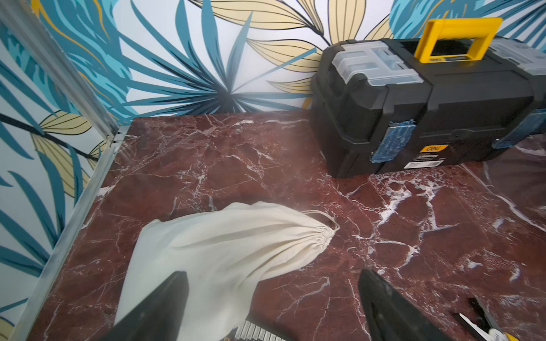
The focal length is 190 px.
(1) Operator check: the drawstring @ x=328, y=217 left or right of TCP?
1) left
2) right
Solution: 2
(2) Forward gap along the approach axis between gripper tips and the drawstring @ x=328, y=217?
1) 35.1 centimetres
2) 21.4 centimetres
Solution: 2
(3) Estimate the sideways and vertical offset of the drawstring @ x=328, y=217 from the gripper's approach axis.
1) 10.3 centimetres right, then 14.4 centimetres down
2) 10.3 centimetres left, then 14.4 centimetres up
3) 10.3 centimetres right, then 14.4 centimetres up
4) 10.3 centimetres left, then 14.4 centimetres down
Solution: 1
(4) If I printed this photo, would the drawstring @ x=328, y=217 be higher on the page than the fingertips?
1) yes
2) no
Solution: 1
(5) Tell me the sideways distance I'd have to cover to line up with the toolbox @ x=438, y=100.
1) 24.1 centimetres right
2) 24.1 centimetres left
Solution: 1
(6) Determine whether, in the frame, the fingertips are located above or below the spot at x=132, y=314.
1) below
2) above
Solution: 2
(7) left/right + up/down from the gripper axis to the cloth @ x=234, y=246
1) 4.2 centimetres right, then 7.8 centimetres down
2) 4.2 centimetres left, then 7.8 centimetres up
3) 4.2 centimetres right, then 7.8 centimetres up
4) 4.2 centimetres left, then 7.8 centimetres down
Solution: 4
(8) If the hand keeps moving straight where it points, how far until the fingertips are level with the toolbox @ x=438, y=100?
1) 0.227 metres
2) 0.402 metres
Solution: 1
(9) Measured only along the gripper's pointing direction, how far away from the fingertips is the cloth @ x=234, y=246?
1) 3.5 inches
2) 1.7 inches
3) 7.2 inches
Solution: 1
